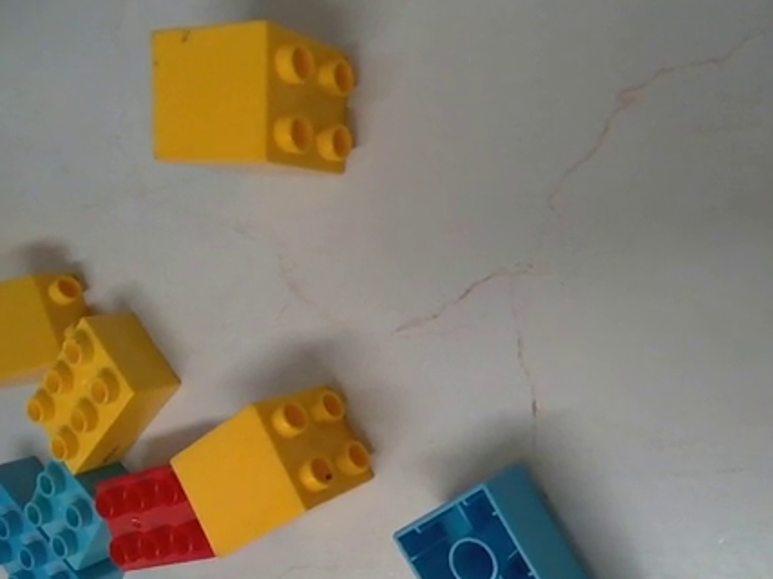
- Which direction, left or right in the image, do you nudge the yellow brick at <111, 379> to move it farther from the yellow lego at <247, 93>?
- left
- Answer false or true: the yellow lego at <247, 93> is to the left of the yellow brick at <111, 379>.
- false
